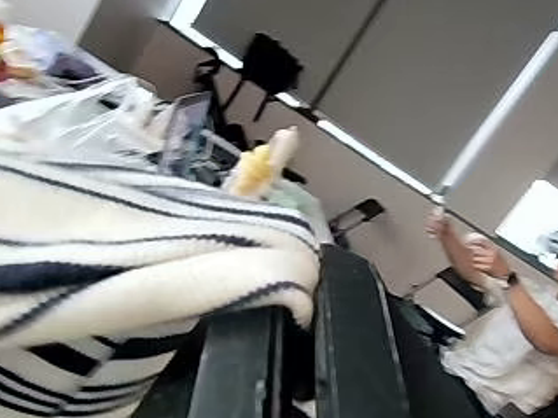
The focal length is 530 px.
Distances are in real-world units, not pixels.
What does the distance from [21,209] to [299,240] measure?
42 millimetres

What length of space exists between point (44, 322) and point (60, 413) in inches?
1.25

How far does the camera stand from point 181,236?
8.1 cm

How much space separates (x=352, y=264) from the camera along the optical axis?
85mm

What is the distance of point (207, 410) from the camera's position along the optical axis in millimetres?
62

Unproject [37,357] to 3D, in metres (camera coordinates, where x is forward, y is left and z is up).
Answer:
(0.087, 0.039, -0.024)

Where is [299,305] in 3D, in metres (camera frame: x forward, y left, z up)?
(0.075, -0.003, -0.014)

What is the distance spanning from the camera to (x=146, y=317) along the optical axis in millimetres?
75

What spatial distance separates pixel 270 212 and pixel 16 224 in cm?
3.8

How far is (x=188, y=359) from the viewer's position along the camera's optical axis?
7.1cm

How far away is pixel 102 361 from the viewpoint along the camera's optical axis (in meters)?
0.09

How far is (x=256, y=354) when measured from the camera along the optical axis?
6.7 cm

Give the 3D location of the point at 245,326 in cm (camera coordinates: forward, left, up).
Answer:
(7.1, 0.4, -1.6)

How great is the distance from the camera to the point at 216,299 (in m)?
0.07

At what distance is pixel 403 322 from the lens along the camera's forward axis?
72 millimetres

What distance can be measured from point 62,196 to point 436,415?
0.06m
